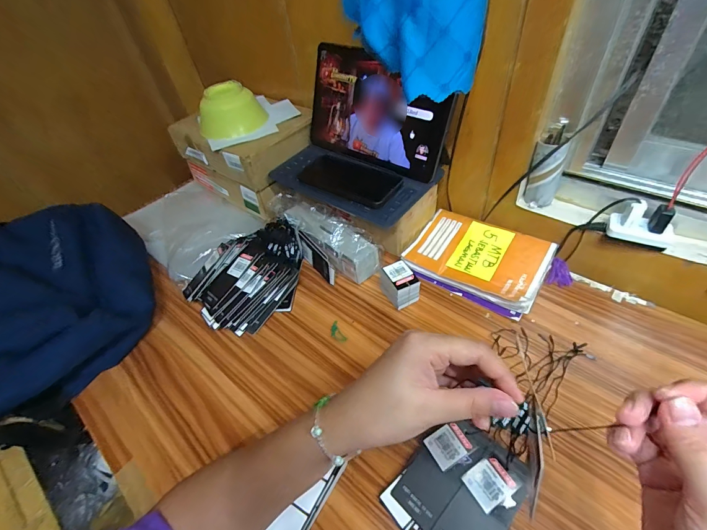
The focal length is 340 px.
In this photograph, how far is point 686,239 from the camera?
47.0 centimetres

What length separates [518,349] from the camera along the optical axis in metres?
0.461

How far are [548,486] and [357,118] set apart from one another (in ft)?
1.867

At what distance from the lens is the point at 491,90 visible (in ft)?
1.554

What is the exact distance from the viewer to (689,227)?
1.537 feet

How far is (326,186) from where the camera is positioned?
594 mm

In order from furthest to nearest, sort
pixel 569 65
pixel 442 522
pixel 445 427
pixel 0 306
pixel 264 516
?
pixel 0 306, pixel 569 65, pixel 445 427, pixel 442 522, pixel 264 516

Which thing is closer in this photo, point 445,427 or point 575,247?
point 445,427

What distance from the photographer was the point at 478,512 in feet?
1.095

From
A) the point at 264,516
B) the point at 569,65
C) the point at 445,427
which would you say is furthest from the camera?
the point at 569,65

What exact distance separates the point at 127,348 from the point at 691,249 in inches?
32.01

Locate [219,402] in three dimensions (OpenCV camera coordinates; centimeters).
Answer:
(-18.0, 18.4, 46.0)

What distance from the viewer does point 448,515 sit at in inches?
13.30

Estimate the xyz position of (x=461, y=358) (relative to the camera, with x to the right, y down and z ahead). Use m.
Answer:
(0.069, 0.060, 0.220)

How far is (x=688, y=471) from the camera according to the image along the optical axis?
171 millimetres

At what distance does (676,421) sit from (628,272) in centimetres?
40.1

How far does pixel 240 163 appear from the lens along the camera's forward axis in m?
0.617

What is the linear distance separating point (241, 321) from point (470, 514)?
374 mm

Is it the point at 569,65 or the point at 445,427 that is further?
the point at 569,65

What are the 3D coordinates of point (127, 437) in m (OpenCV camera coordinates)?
(-0.282, 0.215, 0.428)

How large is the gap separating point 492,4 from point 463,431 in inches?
19.71

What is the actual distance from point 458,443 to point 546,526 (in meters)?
0.104

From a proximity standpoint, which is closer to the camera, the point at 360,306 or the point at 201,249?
the point at 360,306
